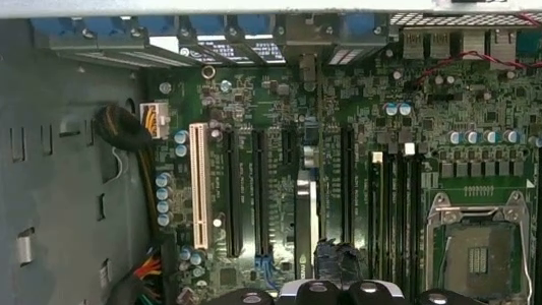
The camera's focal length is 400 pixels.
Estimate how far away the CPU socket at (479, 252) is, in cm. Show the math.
Physical size ~ 7.6 cm
Endpoints: (426, 253), (529, 252)
Size in the image = sqrt((529 - 426)**2 + (253 - 252)**2) = 103 px
Depth = focal length * physical size / size in the image = 400 * 7.6 / 103 = 29.5 cm
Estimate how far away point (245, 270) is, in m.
0.29
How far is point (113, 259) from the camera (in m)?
0.24
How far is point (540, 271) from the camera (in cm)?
29.2
